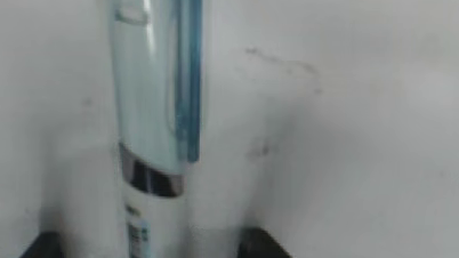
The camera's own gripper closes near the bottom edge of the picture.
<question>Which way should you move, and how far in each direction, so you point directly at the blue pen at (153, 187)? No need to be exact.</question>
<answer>Right 0cm / up 2cm.</answer>
